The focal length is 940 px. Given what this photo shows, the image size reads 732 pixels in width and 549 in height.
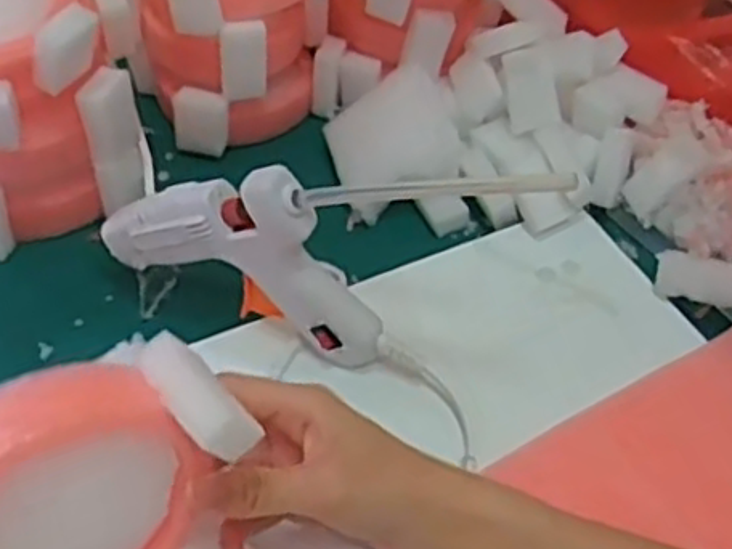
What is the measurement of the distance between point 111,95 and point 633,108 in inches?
11.69

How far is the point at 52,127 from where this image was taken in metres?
0.496

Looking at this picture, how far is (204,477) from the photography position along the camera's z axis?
1.163 ft

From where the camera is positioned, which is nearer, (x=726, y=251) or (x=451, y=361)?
(x=451, y=361)

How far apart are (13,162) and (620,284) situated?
0.327 metres

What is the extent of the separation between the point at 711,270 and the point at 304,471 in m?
0.256

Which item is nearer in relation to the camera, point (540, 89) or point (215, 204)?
point (215, 204)

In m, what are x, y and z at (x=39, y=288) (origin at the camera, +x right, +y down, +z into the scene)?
(-0.172, 0.006, 0.526)

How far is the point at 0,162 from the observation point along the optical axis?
498 mm

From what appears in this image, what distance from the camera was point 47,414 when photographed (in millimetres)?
314

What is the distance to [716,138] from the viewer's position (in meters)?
0.536

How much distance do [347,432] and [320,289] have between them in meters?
0.090

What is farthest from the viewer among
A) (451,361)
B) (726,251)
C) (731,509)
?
(726,251)

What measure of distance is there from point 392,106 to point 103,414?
29.9 centimetres

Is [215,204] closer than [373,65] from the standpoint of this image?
Yes

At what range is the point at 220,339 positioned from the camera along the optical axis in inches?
19.35

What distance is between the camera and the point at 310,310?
0.457m

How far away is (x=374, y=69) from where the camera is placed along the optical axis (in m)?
0.602

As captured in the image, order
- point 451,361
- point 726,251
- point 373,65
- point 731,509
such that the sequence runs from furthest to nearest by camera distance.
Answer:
1. point 373,65
2. point 726,251
3. point 451,361
4. point 731,509

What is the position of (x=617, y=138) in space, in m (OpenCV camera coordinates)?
(0.149, -0.080, 0.543)

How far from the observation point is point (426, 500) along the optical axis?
36.5cm

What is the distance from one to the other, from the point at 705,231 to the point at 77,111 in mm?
347

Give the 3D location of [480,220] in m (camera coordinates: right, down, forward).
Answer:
(0.068, -0.032, 0.554)
